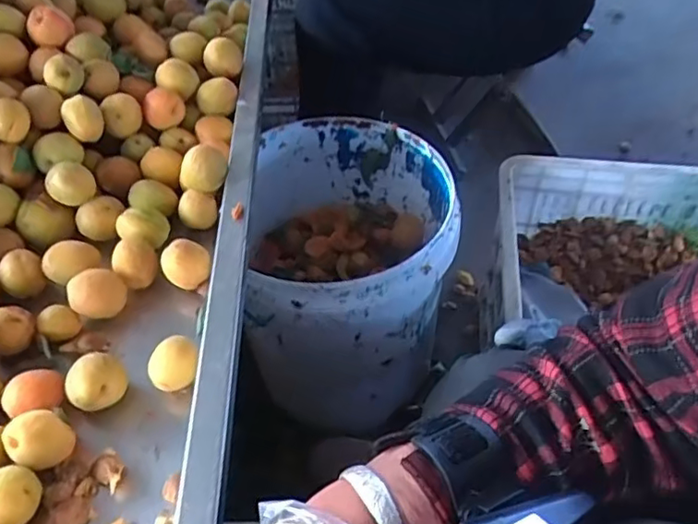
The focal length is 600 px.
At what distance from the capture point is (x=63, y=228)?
0.62 metres

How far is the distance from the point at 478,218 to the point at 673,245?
576 mm

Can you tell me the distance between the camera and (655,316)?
1.031 feet

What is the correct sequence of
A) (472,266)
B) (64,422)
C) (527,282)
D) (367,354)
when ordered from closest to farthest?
1. (64,422)
2. (367,354)
3. (527,282)
4. (472,266)

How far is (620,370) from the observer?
12.65 inches

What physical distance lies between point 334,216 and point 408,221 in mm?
111

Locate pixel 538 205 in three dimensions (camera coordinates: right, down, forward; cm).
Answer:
(29.5, -8.8, 93.9)

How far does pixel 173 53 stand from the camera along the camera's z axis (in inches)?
32.37

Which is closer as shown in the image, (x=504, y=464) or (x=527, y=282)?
(x=504, y=464)

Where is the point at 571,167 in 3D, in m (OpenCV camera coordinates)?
(0.326, -0.138, 0.882)

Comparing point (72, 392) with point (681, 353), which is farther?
point (72, 392)

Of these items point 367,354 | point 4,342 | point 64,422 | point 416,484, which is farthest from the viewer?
point 367,354

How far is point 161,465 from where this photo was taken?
1.549 feet

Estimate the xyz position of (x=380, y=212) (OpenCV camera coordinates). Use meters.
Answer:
(0.047, -0.073, 0.887)

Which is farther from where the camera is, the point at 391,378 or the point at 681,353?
the point at 391,378

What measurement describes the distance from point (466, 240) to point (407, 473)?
3.948ft

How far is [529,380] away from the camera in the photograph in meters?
0.33

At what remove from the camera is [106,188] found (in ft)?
2.21

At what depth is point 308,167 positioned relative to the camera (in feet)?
3.06

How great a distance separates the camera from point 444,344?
3.359ft

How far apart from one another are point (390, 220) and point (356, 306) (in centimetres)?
26.6

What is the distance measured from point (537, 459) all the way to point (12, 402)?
0.40m

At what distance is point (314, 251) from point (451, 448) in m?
0.60
